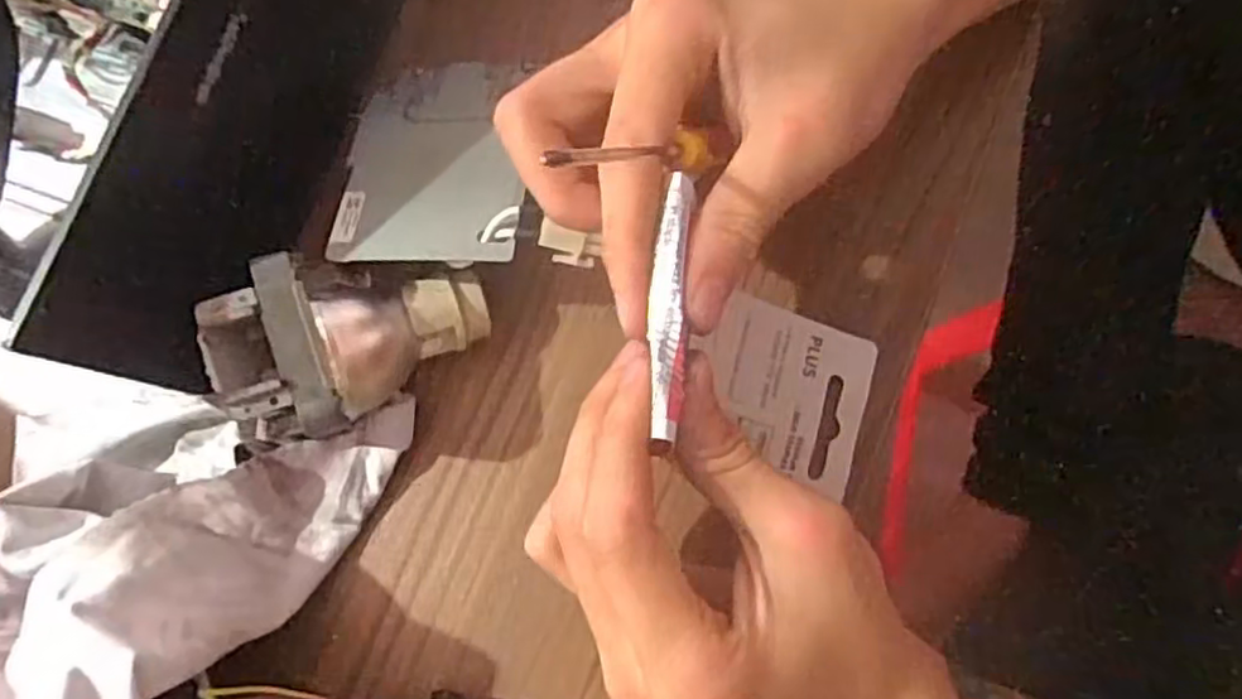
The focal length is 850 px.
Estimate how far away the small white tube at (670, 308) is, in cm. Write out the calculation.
Edges: (676, 170), (662, 445)
True span ≈ 7.1 cm
Apparent span = √((676 - 662)² + (445 - 170)²) = 275 px
Distance = focal length × true span / apparent span = 850 × 7.1 / 275 = 21.9 cm
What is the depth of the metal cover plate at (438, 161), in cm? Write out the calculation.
Edges: (341, 196), (525, 195)
True span ≈ 6.7 cm
Apparent span = √((525 - 341)² + (196 - 195)²) = 184 px
Distance = focal length × true span / apparent span = 850 × 6.7 / 184 = 31.0 cm
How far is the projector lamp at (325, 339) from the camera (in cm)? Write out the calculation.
Edges: (205, 366), (488, 307)
True span ≈ 9.9 cm
Apparent span = √((488 - 205)² + (366 - 307)²) = 289 px
Distance = focal length × true span / apparent span = 850 × 9.9 / 289 = 29.1 cm
